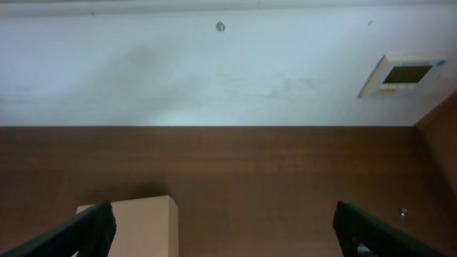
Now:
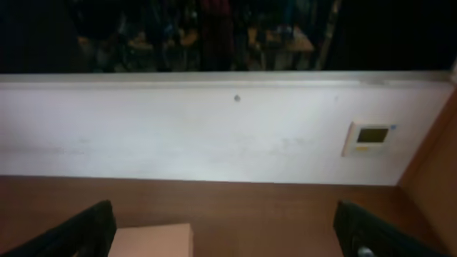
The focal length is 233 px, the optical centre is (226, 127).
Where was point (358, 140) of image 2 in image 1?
[386, 81]
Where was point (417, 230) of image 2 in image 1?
[428, 181]
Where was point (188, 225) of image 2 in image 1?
[167, 196]
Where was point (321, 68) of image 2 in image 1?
out of view
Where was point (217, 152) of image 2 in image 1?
[199, 97]
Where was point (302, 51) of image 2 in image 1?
out of view
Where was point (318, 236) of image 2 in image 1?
[318, 193]
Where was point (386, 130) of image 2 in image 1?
[429, 67]
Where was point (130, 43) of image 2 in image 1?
out of view
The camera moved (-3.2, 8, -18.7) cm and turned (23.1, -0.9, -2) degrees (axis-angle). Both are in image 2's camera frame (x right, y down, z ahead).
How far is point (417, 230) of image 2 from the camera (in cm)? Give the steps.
In image 1: (428, 181)
Lens distortion: small
Without the rotation = (428, 181) rotated by (-23.1, 0.9, 2) degrees = (475, 309)
Disparity in y = 309 - 230 = 79 px
Pixels from centre = 309 - 127 = 182 px
Depth = (focal length * move down - pixels from centre * move ahead) / disparity = (233 * 8 - 182 * (-18.7)) / 79 = (1864 - (-3403.4)) / 79 = 5267.4 / 79 = 66.7 cm
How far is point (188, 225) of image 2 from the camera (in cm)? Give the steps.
In image 1: (167, 196)
Lens distortion: small
Without the rotation = (167, 196) rotated by (-23.1, 0.9, 2) degrees = (152, 316)
Disparity in y = 316 - 225 = 91 px
Pixels from centre = 316 - 127 = 189 px
Depth = (focal length * move down - pixels from centre * move ahead) / disparity = (233 * 8 - 189 * (-18.7)) / 91 = (1864 - (-3534.3)) / 91 = 5398.3 / 91 = 59.3 cm
